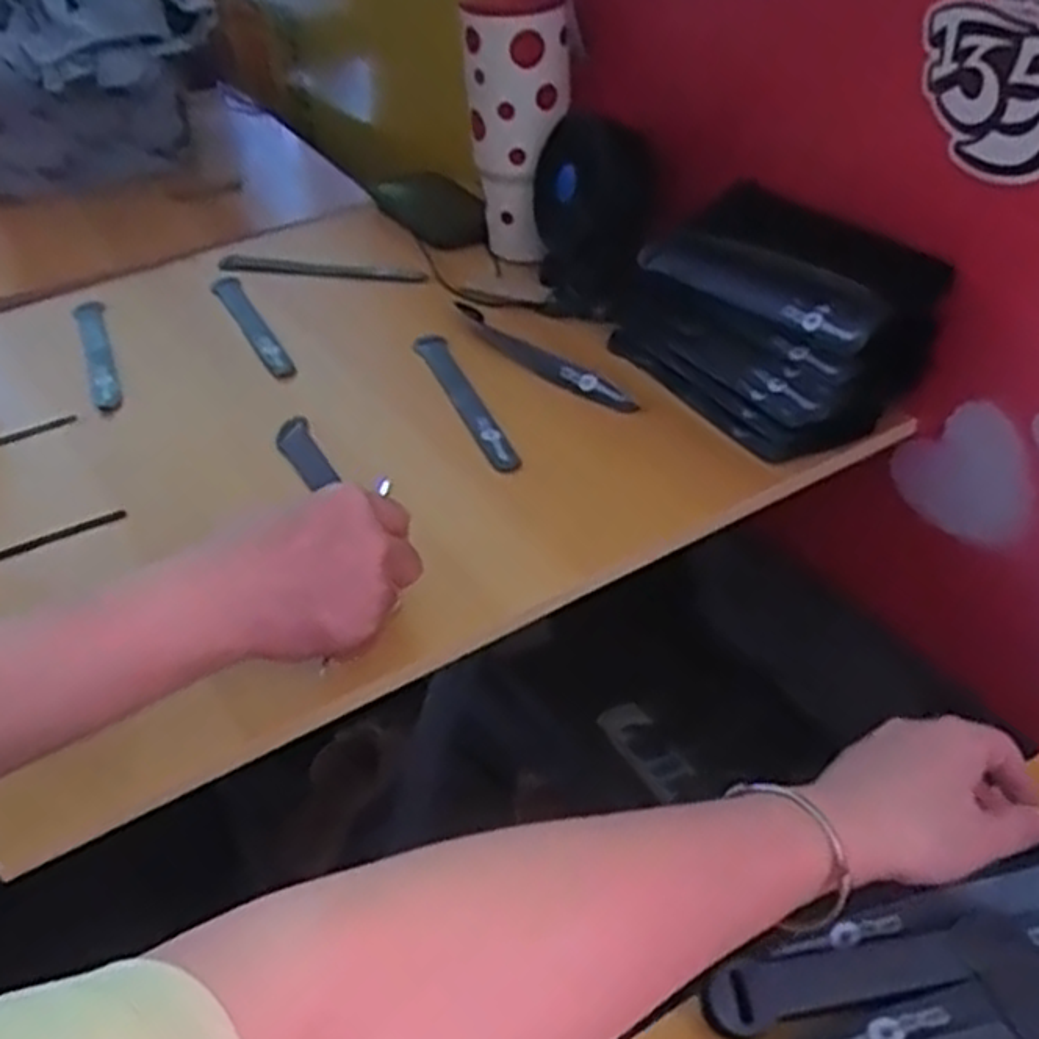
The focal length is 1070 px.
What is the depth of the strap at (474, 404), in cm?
75.0
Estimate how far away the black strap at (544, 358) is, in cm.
80.0
